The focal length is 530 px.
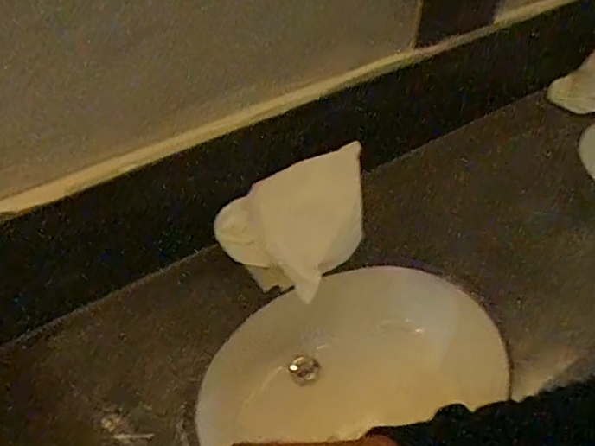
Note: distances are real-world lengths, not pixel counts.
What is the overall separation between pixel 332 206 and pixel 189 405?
0.31 m

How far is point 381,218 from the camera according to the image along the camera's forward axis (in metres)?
0.81

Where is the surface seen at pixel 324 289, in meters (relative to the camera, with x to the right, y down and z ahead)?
(0.045, 0.110, 0.884)

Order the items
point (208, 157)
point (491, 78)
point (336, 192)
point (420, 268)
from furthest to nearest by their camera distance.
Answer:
point (420, 268)
point (208, 157)
point (336, 192)
point (491, 78)

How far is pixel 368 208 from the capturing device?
83.7 cm

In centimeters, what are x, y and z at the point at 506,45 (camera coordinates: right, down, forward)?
(16.5, -14.1, 42.1)

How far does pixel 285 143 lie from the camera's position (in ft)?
2.32

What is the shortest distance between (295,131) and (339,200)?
0.367 feet

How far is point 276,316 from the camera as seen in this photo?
0.86 meters

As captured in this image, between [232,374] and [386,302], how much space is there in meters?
0.28

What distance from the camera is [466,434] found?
1.270 feet

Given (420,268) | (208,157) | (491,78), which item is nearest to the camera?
(491,78)

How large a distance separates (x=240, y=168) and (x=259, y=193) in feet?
0.15

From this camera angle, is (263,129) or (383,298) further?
(383,298)

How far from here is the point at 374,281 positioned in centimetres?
87.0

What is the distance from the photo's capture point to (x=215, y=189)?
747 millimetres

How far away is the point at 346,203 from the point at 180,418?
1.091ft

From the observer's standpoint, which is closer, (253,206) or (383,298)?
(253,206)

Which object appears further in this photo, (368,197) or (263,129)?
(368,197)

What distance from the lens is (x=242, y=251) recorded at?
2.437 ft

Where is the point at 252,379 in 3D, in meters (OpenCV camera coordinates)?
(-0.077, 0.265, 0.899)

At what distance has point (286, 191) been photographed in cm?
69.2

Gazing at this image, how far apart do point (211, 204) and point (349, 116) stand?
0.762 feet
